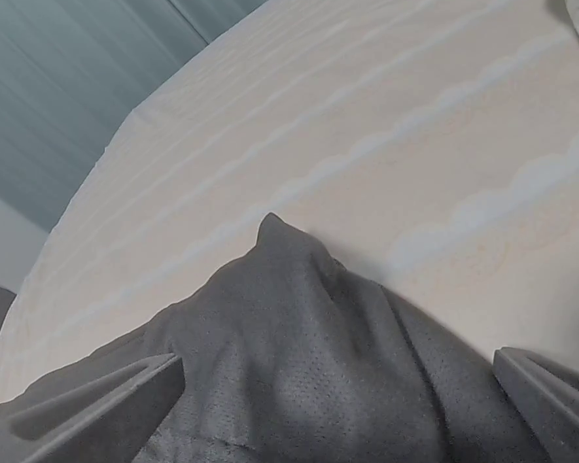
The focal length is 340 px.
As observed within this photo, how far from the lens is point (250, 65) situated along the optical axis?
0.451 meters

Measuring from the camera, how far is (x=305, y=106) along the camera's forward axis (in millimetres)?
261

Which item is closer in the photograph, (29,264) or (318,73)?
(318,73)

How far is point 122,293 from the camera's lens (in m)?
0.275

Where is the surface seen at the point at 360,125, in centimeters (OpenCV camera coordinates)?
(4.3, -6.5, 19.9)

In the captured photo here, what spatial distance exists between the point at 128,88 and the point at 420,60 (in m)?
1.536

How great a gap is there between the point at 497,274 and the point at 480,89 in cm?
10.6

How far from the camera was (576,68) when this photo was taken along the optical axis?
115 mm

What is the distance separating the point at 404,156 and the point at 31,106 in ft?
6.288

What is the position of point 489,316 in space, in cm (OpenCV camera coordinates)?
(6.3, 2.9, 9.7)

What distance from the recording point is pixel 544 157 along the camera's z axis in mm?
110

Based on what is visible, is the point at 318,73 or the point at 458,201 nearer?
the point at 458,201

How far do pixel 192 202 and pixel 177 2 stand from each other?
1.259m

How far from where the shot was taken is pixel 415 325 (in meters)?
0.104

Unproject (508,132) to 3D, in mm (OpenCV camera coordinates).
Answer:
(97, -42, 127)

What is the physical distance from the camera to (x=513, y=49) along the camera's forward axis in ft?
0.490

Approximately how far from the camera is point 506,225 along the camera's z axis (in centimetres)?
10.8

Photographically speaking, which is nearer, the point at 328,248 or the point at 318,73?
the point at 328,248

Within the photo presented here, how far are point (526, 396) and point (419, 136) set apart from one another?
0.131 metres

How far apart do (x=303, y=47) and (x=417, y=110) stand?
24.6 cm

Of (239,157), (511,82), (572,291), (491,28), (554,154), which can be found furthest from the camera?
(239,157)

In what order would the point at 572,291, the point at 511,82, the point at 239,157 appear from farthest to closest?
the point at 239,157 → the point at 511,82 → the point at 572,291

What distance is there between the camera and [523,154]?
11.7 cm
